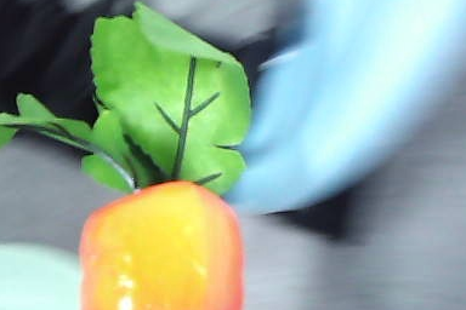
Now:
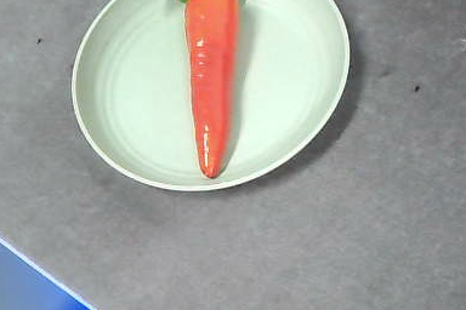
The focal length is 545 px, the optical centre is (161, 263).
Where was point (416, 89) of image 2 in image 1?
out of view
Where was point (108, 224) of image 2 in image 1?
out of view
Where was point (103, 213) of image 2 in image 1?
out of view
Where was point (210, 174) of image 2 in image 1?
out of view
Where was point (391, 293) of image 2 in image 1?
out of view
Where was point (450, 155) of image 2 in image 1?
out of view
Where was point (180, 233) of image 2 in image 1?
out of view
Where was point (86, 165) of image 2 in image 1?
out of view
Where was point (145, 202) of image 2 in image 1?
out of view
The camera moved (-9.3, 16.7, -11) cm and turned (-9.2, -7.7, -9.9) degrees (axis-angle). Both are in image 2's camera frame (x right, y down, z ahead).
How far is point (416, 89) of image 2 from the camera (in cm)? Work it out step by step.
Match in image 1: out of view, so can't triangulate
Depth ≈ 37.7 cm
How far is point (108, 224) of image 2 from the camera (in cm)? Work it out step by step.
Match in image 1: out of view, so can't triangulate
Depth ≈ 39.8 cm
